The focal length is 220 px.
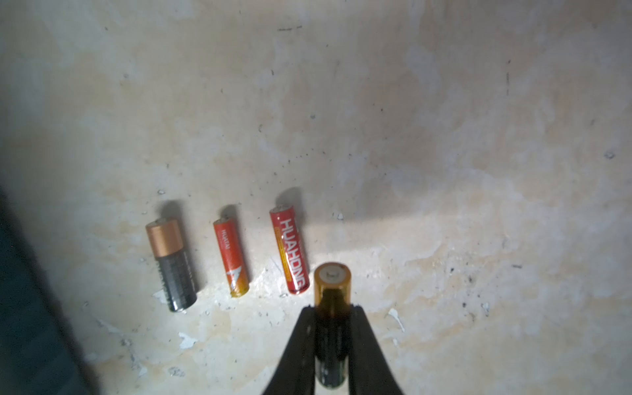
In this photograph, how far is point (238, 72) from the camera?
0.372 ft

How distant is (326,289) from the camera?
3.07 inches

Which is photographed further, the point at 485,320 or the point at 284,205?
the point at 485,320

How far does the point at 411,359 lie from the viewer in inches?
6.24

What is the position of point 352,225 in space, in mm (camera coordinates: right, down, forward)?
(19, 17, 134)

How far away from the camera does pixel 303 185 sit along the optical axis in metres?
0.127

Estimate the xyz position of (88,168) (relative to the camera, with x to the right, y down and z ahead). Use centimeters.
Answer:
(-12.2, -1.3, 11.6)

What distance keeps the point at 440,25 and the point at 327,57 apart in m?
0.062

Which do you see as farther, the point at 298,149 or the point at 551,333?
the point at 551,333

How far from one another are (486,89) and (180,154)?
0.173 meters

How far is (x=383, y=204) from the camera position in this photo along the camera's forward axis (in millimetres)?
133

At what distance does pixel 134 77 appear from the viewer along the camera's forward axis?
0.110 metres

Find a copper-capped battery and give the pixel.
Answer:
(332,283)

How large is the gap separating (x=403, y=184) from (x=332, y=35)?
8.5 centimetres

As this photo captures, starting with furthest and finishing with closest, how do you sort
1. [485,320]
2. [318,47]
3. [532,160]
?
[485,320]
[532,160]
[318,47]

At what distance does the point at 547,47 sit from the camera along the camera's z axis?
0.124 metres

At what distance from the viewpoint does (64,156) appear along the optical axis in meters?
0.114

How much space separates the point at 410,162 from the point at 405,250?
52 mm
